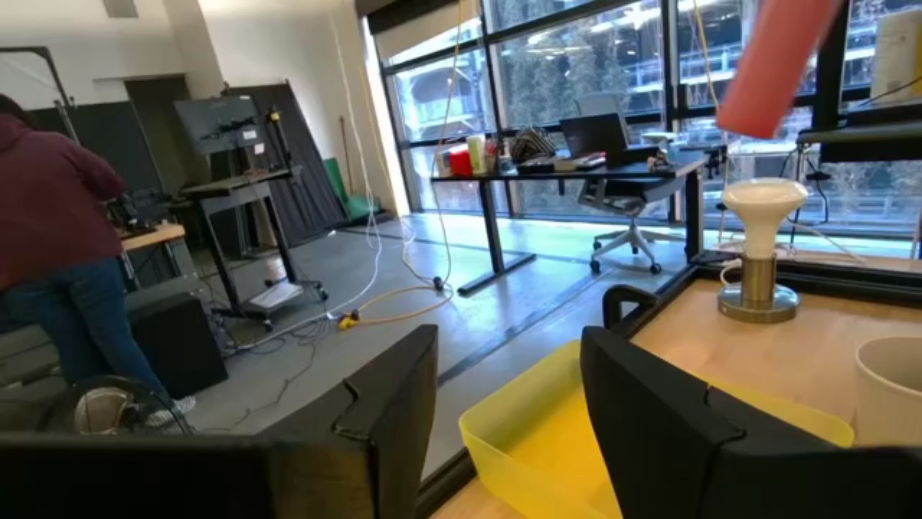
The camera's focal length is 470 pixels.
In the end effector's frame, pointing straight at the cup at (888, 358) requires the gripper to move down.
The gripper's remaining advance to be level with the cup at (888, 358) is 216 mm.
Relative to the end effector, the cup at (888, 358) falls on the right.
